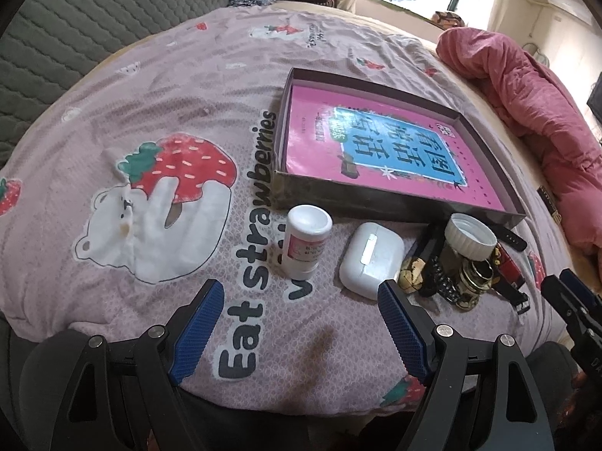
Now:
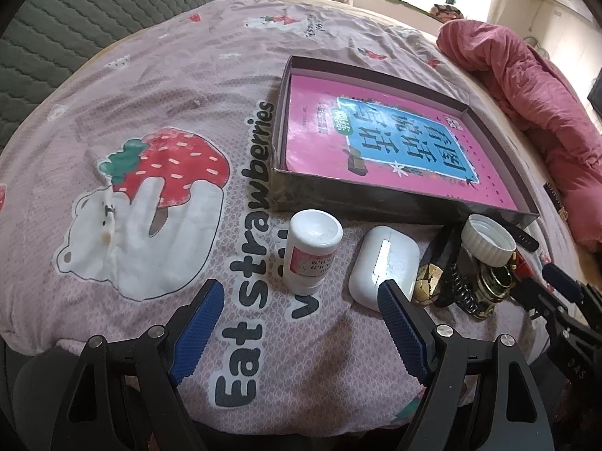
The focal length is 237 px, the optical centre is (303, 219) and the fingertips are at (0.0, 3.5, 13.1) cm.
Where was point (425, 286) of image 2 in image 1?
[408, 275]
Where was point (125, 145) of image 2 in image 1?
[141, 147]
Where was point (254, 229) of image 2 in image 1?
[257, 222]
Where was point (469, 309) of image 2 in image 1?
[450, 298]
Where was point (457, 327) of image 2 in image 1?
[440, 316]
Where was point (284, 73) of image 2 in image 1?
[286, 84]
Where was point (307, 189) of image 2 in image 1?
[303, 189]
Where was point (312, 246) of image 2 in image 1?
[306, 233]
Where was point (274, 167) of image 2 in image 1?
[275, 169]
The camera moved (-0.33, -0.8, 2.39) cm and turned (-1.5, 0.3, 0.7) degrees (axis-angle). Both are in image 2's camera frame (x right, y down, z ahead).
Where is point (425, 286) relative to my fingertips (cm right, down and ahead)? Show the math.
Match in image 1: (408, 275)
Lens distortion: too large to triangulate
Estimated depth ≈ 13.9 cm
Right of the camera ≈ 8.2 cm
Down from the camera ≈ 4.5 cm
Offset = (right, down, depth) - fingertips = (8.2, 4.5, 13.9) - (0.0, 3.5, 13.1) = (8.2, 1.0, 0.8) cm
Between the fingers? no
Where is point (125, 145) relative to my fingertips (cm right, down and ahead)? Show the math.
Match in image 1: (141, 147)
Lens distortion: too large to triangulate
Estimated depth ≈ 16.5 cm
Right of the camera ≈ -16.3 cm
Down from the camera ≈ -6.8 cm
Offset = (right, down, depth) - fingertips = (-16.3, -6.8, 16.5) - (0.0, 3.5, 13.1) = (-16.3, -10.3, 3.4) cm
Between the fingers? no
